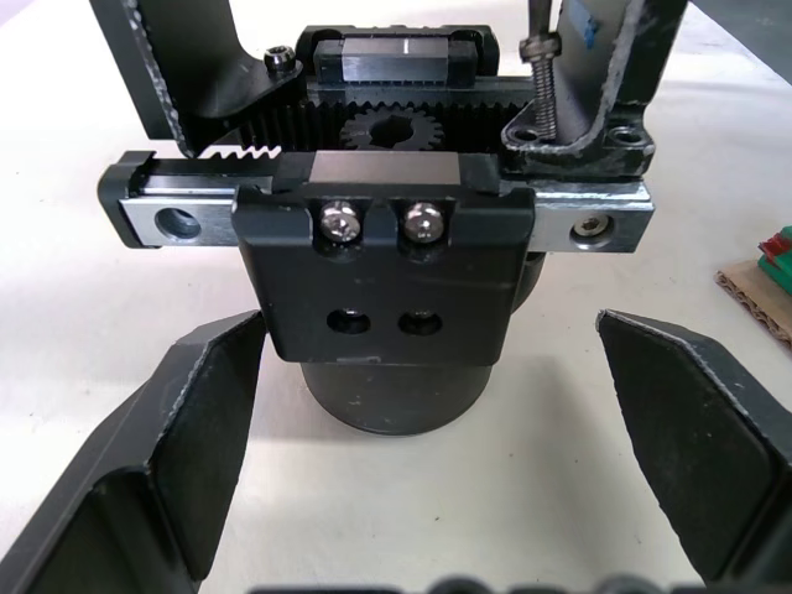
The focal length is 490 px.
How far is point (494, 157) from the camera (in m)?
0.07
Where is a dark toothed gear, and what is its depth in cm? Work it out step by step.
Location: (386, 129)
Edge pixels: (342, 129), (442, 129)
Apparent size = 442 - 342 = 100 px
True size ≈ 1.6 cm
Depth = focal length * true size / apparent size = 490 * 1.6 / 100 = 7.8 cm
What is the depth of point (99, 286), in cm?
13.5
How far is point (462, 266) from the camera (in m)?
0.06
